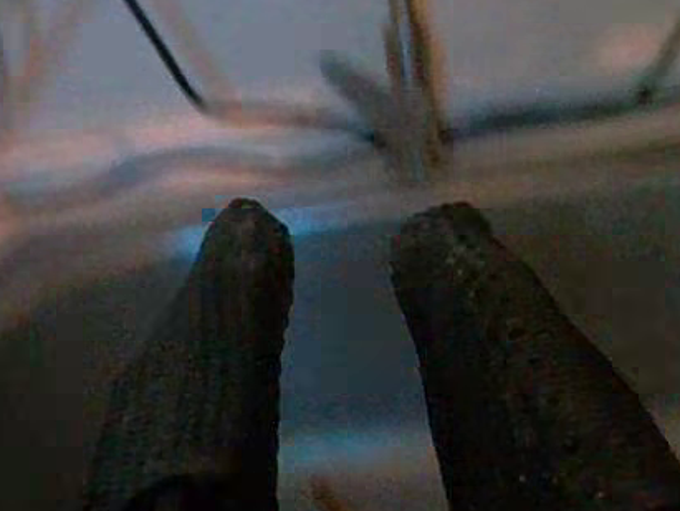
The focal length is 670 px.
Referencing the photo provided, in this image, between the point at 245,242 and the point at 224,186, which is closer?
the point at 245,242

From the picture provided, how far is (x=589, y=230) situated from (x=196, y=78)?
10.40 inches

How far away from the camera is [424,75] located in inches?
15.18

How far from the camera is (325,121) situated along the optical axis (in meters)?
0.43

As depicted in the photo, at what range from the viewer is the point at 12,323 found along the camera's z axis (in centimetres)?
33.3

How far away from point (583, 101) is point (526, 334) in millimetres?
403

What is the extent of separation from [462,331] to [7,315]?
318 millimetres

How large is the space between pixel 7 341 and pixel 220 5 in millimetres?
239

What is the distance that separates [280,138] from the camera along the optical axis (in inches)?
17.36

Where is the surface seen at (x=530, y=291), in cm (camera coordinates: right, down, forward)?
(2.1, 0.4, 7.7)

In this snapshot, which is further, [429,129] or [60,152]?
[60,152]

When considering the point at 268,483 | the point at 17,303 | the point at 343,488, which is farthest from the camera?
the point at 343,488

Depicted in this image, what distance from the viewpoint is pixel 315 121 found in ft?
1.43

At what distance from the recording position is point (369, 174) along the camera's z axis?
0.41 meters

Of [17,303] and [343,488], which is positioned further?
[343,488]

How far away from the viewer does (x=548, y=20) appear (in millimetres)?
418

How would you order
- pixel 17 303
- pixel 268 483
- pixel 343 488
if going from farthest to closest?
pixel 343 488, pixel 17 303, pixel 268 483

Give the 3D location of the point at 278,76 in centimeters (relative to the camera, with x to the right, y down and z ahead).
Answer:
(-4.1, -11.9, 42.8)

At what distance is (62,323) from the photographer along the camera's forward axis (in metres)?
0.35

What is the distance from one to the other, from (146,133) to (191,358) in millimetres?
417

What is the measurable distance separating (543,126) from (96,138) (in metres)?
0.31

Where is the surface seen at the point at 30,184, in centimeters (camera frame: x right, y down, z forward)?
(-22.5, -5.2, 46.2)

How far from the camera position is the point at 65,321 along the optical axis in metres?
0.36
